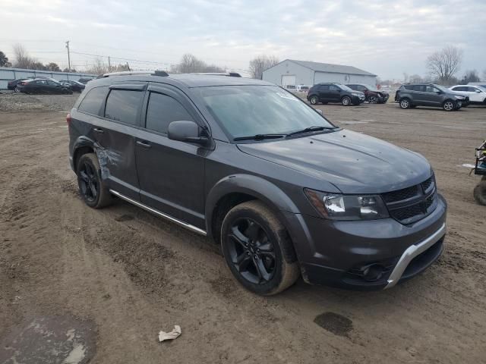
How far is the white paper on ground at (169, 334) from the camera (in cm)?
280.3
